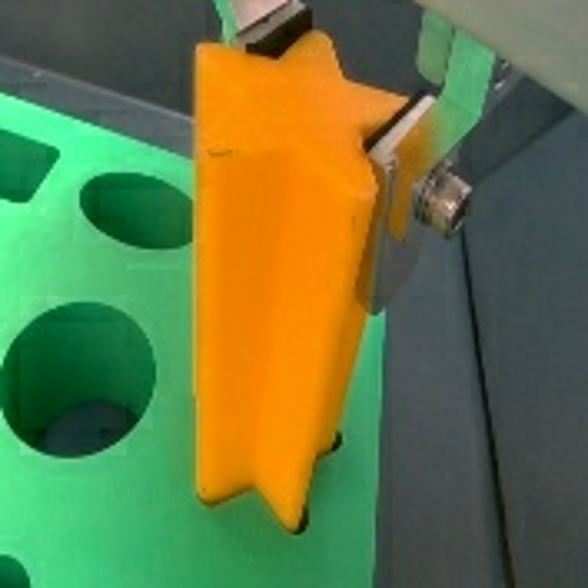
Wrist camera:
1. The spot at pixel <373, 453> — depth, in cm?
18.5
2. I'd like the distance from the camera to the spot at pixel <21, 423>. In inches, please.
7.7
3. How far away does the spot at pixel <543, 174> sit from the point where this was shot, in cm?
33.7
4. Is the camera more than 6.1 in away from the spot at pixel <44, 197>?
Yes
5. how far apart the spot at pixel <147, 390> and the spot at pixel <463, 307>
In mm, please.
203
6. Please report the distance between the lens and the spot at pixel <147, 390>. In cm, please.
20.9
